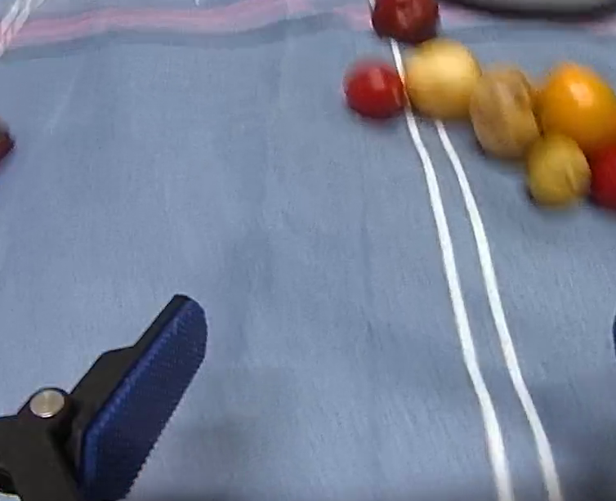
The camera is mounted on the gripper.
The spot at (410,377) lies at roughly 15.4 cm from the camera.
In camera coordinates, the spot at (276,77) has a depth of 26.4 cm.
Of the pair the spot at (362,199) and the spot at (464,349), the one farther out is the spot at (362,199).
Looking at the spot at (388,7) and the spot at (363,464), what sits nearer the lens is the spot at (363,464).
From the viewpoint of this photo, the spot at (498,426) is 13.8 cm away.
Straight-line distance, the spot at (363,464) to the spot at (362,199): 10.7 cm.
distance from the spot at (276,77) to the spot at (388,7) is roughly 7.5 cm
